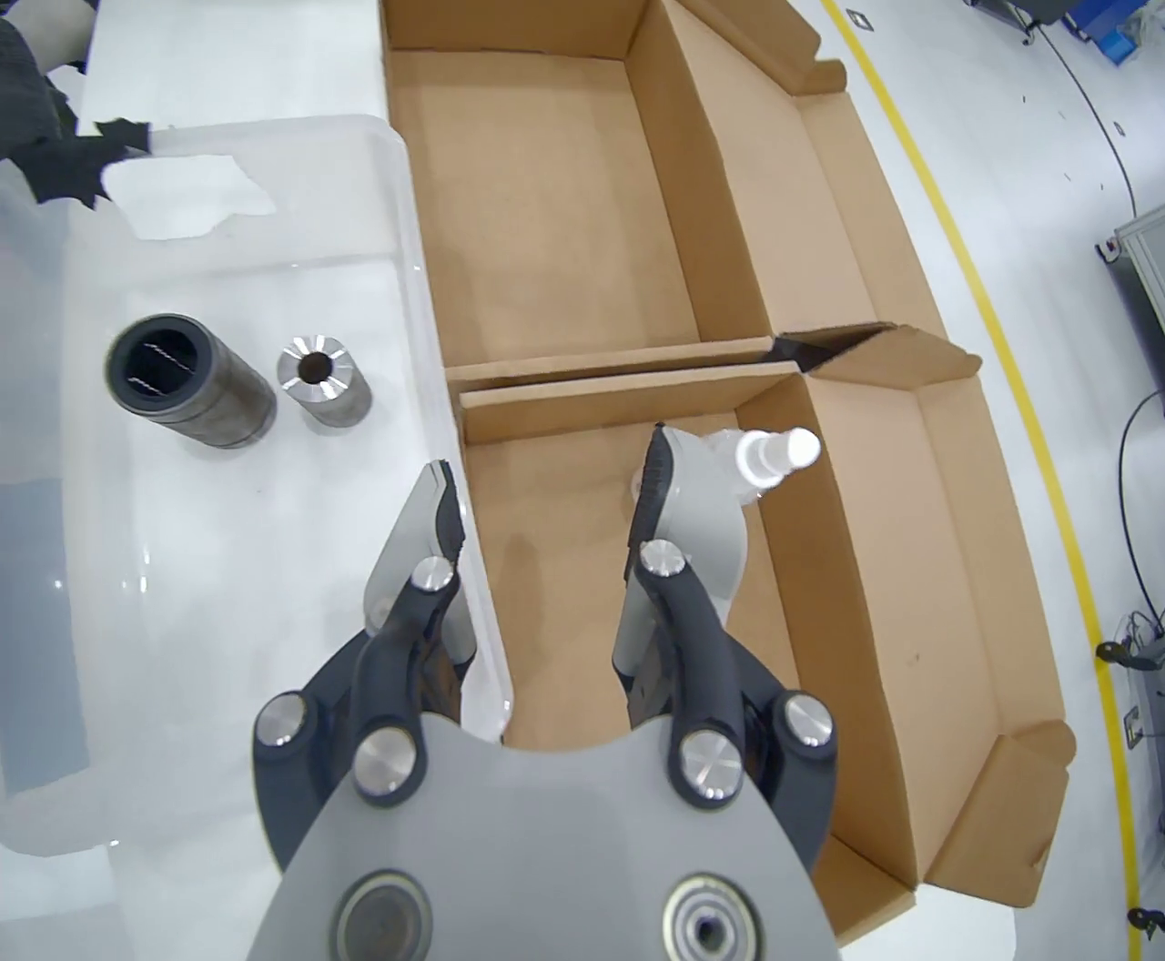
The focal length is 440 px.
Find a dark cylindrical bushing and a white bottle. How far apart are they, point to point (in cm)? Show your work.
Dark cylindrical bushing: pixel (167, 369), depth: about 22.2 cm
White bottle: pixel (754, 459), depth: about 18.9 cm
Offset in the image plane: about 29.8 cm
Depth offset = 22.2 - 18.9 = 3.3 cm
Total distance = sqrt(offset in the image plane^2 + depth offset^2) = sqrt(29.8^2 + 3.3^2) = 30.0 cm
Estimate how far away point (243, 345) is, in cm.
26.9
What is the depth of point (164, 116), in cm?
28.6
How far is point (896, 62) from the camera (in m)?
1.570
